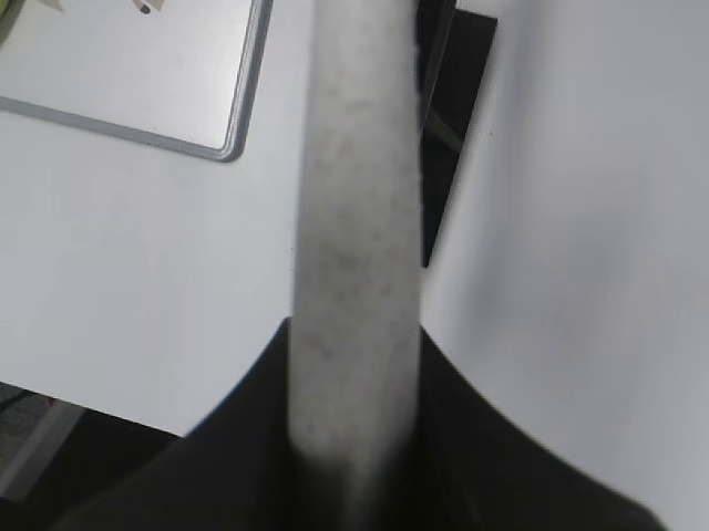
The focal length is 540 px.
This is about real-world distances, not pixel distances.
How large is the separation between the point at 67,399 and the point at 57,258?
102 millimetres

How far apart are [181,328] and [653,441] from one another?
0.324 meters

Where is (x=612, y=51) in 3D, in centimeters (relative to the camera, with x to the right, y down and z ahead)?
(15.3, -11.6, 32.9)

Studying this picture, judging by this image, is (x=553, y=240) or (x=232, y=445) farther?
(x=553, y=240)

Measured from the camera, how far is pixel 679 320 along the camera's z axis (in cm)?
34.8

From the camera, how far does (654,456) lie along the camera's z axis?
36.2 cm

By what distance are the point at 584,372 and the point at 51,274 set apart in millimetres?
364

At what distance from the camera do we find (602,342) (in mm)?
354

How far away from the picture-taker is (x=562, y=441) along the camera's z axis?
366 mm

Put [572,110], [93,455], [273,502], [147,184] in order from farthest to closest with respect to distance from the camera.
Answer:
[93,455] > [147,184] > [572,110] > [273,502]

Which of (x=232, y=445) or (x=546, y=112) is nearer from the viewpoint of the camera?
(x=232, y=445)

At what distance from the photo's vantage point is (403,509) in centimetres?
8.5

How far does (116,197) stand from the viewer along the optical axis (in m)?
0.365

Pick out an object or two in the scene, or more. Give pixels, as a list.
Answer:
- knife [360,221]

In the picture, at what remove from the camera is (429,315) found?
0.361m

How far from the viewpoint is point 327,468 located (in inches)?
3.06

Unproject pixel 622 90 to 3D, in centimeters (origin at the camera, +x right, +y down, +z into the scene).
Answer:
(16.0, -9.4, 33.1)

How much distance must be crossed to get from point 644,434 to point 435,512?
35.6 cm
